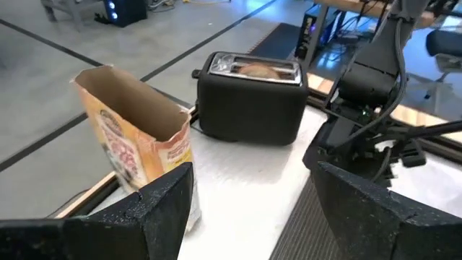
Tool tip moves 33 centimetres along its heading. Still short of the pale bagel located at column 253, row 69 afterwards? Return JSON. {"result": true}
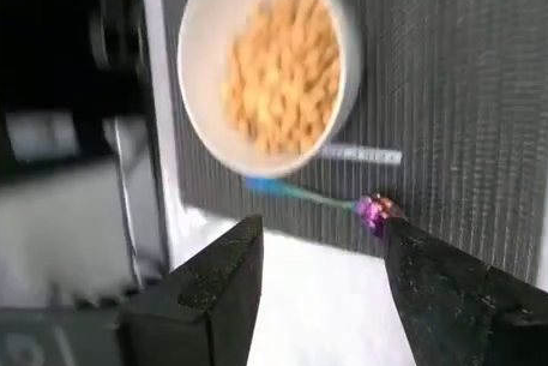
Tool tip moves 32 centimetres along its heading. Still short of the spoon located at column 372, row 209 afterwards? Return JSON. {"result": false}
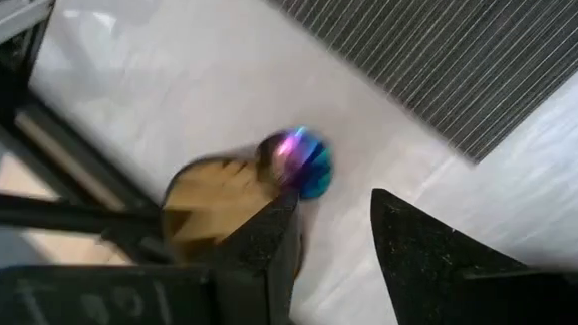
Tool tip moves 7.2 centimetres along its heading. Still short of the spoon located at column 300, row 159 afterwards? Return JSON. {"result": true}
